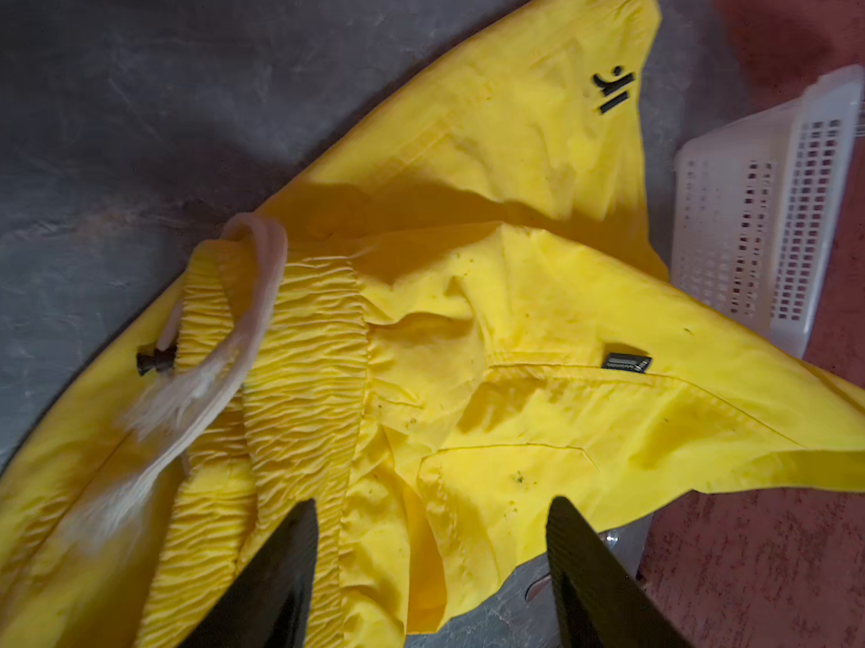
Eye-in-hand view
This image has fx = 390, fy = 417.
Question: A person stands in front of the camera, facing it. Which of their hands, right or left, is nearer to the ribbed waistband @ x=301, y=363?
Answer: right

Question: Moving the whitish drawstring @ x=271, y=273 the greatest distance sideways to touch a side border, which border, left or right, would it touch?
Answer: right

